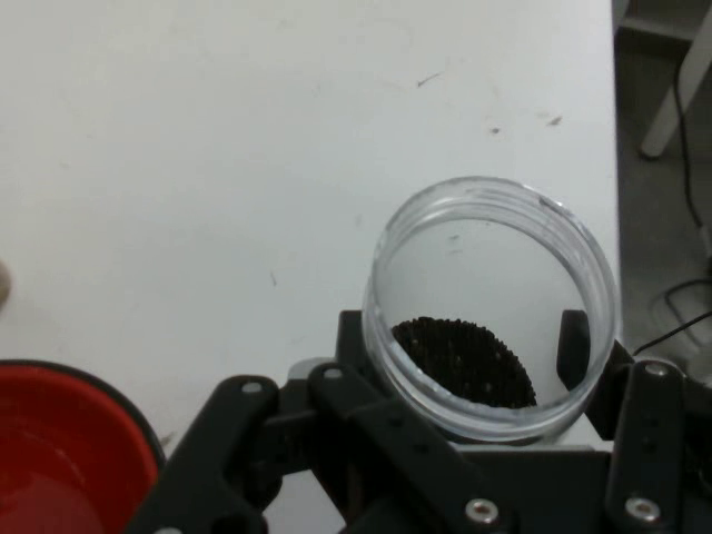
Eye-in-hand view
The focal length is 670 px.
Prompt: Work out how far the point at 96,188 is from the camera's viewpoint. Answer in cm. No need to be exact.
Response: 44 cm

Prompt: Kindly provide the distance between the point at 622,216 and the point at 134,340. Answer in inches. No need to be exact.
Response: 38 in

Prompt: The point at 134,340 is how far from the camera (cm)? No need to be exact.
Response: 38 cm

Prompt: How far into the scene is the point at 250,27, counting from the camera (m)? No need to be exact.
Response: 0.54 m

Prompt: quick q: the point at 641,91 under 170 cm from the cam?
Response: yes

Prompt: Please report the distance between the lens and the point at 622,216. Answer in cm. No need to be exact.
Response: 115 cm

